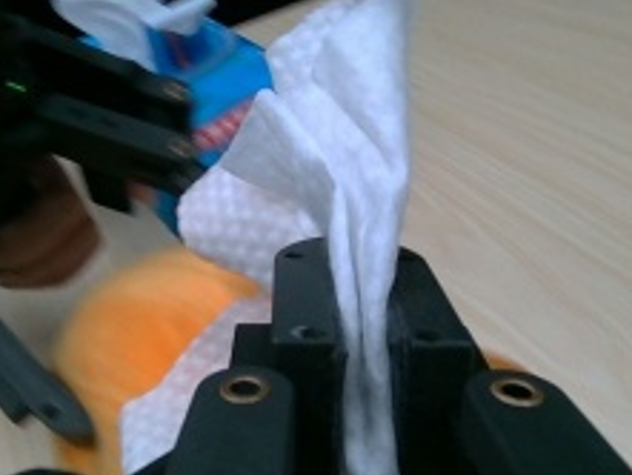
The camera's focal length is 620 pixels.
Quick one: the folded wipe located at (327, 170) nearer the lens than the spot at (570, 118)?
yes
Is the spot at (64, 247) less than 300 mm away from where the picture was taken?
yes
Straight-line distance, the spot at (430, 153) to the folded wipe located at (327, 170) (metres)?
Looks like 0.296 m.
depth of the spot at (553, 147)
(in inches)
14.7 in or so.
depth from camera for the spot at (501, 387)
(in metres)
That's 0.070 m.
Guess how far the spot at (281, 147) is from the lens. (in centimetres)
It's roughly 11.7 cm from the lens.
